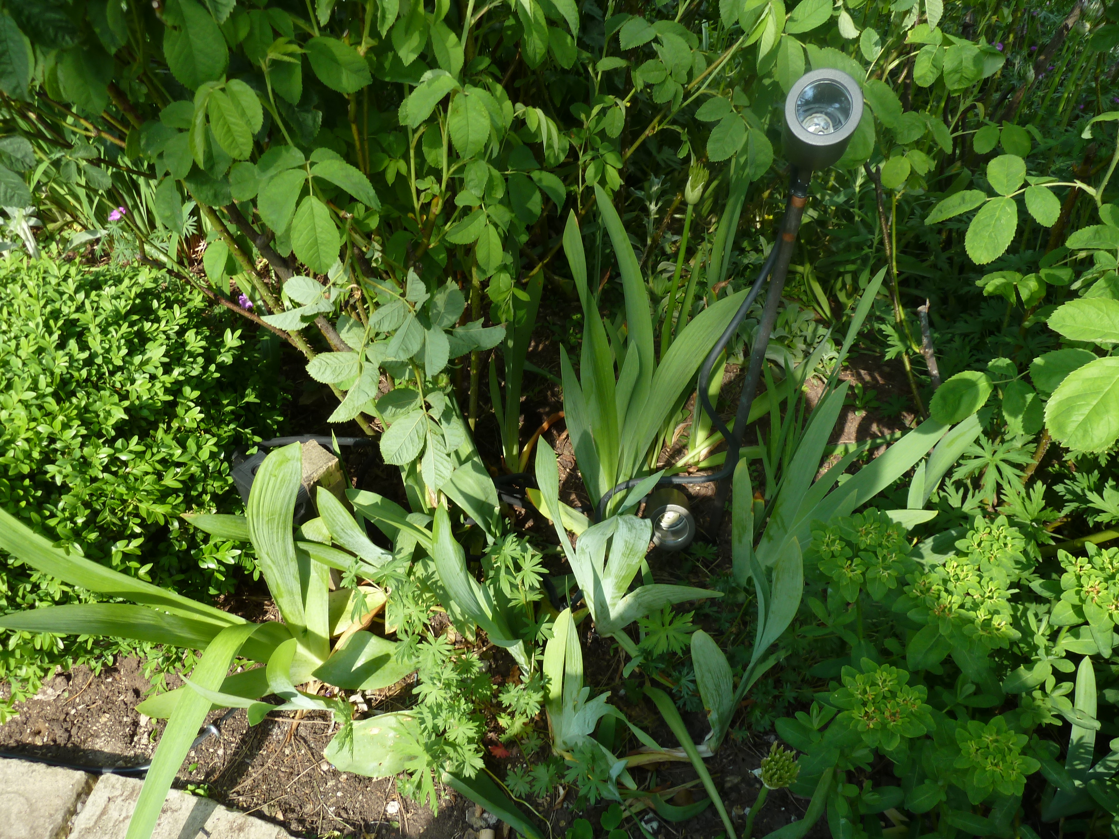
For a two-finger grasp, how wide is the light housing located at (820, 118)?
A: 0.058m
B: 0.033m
A

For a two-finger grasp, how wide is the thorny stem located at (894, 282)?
0.005m

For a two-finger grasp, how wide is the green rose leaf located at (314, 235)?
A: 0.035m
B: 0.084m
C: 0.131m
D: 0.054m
A

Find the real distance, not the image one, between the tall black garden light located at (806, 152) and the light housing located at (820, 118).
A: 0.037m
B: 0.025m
A

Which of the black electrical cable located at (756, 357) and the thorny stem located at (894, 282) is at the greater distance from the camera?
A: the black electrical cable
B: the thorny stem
B

